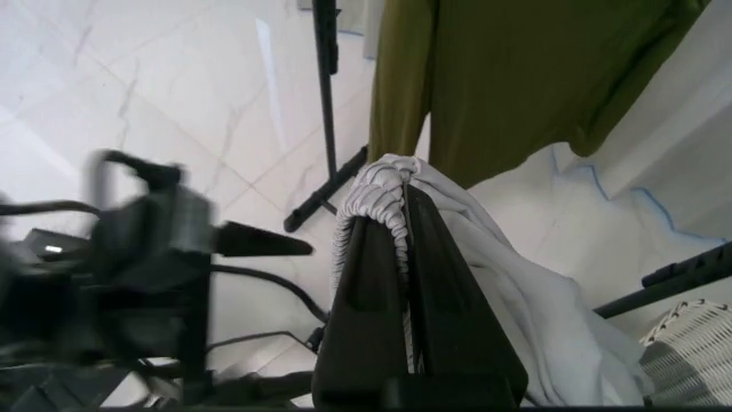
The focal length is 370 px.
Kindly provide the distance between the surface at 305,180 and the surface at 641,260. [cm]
103.9
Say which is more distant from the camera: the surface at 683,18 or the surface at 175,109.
surface at 175,109
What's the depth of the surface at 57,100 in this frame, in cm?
128.8
